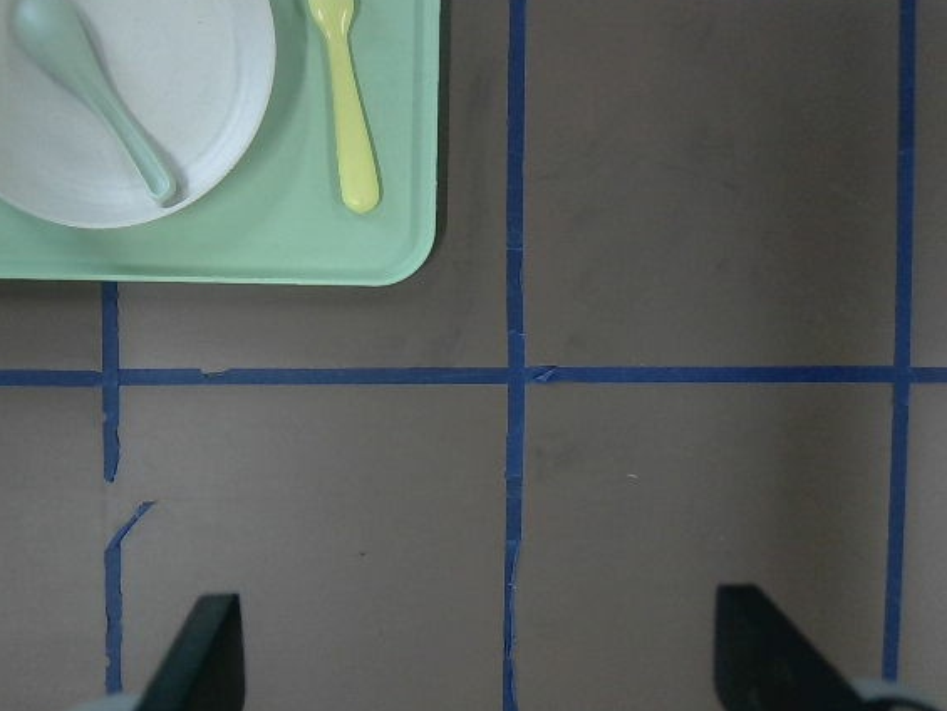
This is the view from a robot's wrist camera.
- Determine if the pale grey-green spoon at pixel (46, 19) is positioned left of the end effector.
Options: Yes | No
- Yes
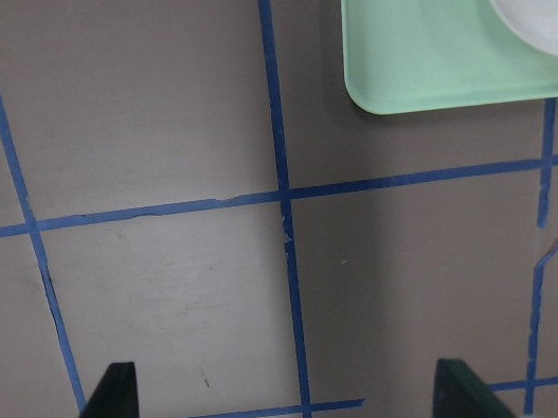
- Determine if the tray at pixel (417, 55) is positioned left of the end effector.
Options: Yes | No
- No
